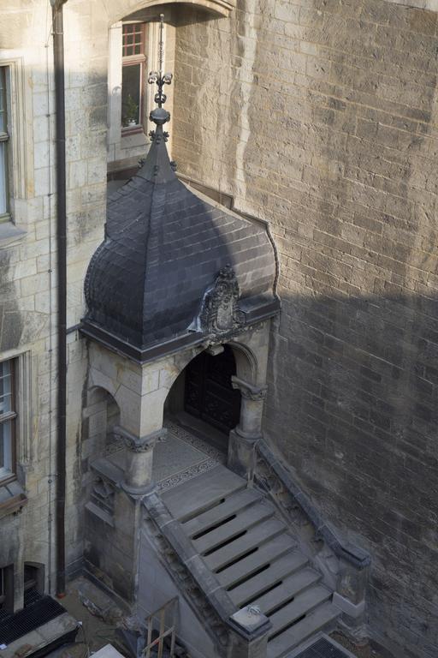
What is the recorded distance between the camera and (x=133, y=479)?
16.8 metres

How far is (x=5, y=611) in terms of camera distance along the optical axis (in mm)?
17281

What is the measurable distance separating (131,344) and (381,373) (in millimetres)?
3694

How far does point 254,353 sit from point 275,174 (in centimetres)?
289

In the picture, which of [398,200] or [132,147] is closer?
[398,200]

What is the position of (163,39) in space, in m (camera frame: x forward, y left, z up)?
(17.41, 0.87, 4.54)

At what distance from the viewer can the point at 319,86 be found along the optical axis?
15719mm

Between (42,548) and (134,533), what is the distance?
159cm

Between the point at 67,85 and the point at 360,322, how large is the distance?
540 cm

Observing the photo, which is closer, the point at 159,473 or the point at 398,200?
the point at 398,200

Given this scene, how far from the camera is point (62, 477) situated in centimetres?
1725

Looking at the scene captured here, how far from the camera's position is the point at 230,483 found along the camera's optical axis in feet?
61.2

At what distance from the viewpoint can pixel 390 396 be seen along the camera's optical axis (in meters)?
16.2

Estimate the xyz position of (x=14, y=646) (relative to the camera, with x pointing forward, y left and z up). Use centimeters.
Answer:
(1653, 306, -473)

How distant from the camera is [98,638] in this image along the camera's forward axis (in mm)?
17281

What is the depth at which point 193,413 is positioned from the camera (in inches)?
795

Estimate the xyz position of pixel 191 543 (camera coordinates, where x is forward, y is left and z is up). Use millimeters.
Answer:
(16953, 426, -3280)

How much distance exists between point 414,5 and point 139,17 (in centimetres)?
474

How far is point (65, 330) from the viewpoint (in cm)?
1625

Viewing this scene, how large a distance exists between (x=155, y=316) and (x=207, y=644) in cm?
507
